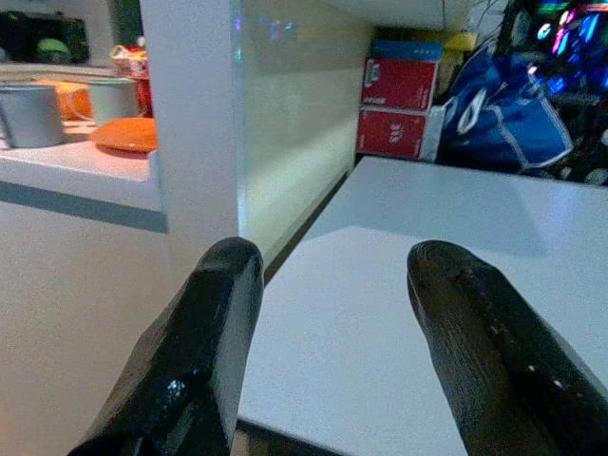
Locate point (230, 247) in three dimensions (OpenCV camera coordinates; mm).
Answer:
(-18, 6, 94)

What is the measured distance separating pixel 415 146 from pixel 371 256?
1.641 feet

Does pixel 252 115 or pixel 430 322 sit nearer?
pixel 430 322

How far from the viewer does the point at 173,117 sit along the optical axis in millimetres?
357

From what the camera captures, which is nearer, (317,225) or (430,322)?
(430,322)

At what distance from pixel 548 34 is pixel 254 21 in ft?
3.99

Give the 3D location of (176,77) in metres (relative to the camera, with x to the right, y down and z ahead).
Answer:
(-0.112, -0.126, 0.340)

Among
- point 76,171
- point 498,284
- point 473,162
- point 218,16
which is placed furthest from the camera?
point 473,162

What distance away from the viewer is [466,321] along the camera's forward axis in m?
0.07

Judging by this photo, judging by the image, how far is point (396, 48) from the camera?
33.31 inches

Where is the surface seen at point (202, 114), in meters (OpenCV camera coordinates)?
(-0.090, -0.095, 0.345)

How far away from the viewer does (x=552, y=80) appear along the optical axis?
1218mm

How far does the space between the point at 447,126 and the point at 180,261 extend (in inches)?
26.57

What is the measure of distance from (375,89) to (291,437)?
0.76 meters

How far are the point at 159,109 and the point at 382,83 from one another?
0.59 metres

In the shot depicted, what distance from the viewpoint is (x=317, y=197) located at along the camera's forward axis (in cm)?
67.1

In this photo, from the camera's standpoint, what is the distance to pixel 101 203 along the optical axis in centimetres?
46.2

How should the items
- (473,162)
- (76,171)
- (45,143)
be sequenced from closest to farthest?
(76,171)
(45,143)
(473,162)

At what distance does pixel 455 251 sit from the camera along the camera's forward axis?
90 millimetres

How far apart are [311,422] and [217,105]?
0.26m

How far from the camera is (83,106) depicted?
707mm

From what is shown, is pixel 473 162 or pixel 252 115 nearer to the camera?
pixel 252 115

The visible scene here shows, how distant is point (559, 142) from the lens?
85.3 centimetres
